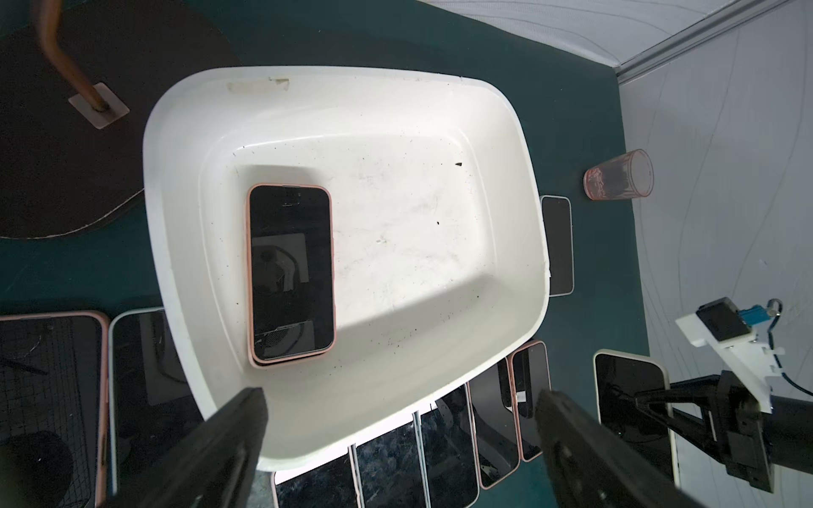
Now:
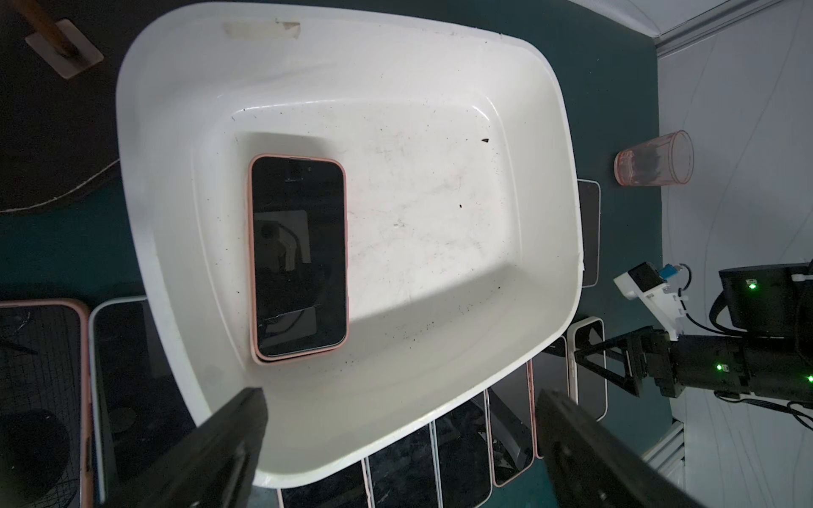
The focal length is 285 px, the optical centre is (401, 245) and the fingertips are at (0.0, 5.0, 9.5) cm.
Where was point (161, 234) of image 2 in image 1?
[175, 252]
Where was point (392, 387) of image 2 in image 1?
[378, 387]
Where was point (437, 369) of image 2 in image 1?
[419, 370]
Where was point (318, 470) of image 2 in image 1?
[311, 456]
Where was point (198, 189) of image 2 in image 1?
[204, 214]
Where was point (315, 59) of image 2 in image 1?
[303, 104]
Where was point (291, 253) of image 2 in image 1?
[289, 275]
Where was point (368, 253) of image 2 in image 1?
[354, 267]
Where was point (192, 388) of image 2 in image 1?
[199, 385]
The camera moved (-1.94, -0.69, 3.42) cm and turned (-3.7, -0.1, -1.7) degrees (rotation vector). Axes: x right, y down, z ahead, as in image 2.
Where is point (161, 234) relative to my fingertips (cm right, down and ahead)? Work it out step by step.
In image 1: (175, 252)
Lens distortion: small
Without the rotation = (175, 252) rotated by (3.7, 0.1, 1.7) degrees = (176, 227)
Disparity in x = 176 - 161 = 15 px
Pixels from centre = 176 - 401 = -225 px
Depth = (focal length × move right - pixels from centre × move ahead) / disparity = (285 × (-1.94) - (-225) × 3.42) / 15 = (-552.9 - (-769.5)) / 15 = 216.6 / 15 = 14.4 cm
Right of the camera = (x - centre x) × depth / focal length = (161 - 401) × 14.4 / 285 = -12.1 cm
Down from the camera = (y - centre y) × depth / focal length = (234 - 245) × 14.4 / 285 = -0.6 cm
From the fingertips = (right, down, depth) - fingertips = (-12.1, -0.6, 14.4) - (0.0, 5.0, 9.5) = (-12.1, -5.6, 4.9) cm
Would the fingertips close on that exact spot? no
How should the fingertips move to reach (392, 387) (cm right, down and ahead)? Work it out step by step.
In image 1: (378, 387)
Lens distortion: small
Without the rotation = (378, 387) rotated by (3.7, 0.1, 1.7) degrees = (375, 364)
Disparity in y = 364 - 387 = -23 px
Pixels from centre = 364 - 245 = 119 px
Depth = (focal length × move down - pixels from centre × move ahead) / disparity = (285 × (-0.69) - 119 × 3.42) / (-23) = (-196.65 - 406.98) / (-23) = -603.63 / (-23) = 26.2 cm
Right of the camera ≈ -0.8 cm
Down from the camera ≈ 12.3 cm
From the fingertips = (right, down, depth) - fingertips = (-0.8, 12.3, 26.2) - (0.0, 5.0, 9.5) = (-0.8, 7.3, 16.7) cm
Would the fingertips close on that exact spot? no
